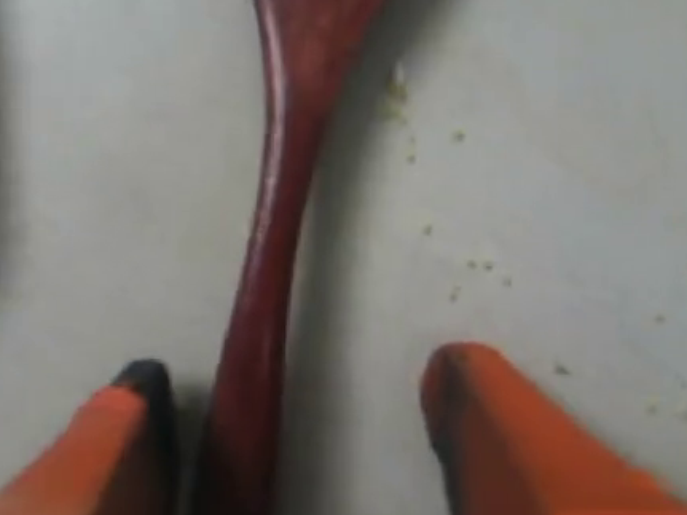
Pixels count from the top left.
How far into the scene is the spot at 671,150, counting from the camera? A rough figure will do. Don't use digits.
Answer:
thirteen centimetres
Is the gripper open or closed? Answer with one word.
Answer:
Open
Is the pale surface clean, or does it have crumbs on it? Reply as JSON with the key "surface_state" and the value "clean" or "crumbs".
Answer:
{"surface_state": "crumbs"}
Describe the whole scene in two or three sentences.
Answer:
A dark red, glossy utensil that looks like a wooden spoon lies on a pale surface, with its wider end cut off at the top of the photo. Small yellowish-brown crumbs are scattered on the surface to its right. Two orange and black gripper fingers reach in from the bottom corners.
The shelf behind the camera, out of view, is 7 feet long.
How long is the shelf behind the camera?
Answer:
The shelf behind the camera is 7 feet long.
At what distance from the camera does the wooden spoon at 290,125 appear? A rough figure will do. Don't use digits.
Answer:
eleven centimetres
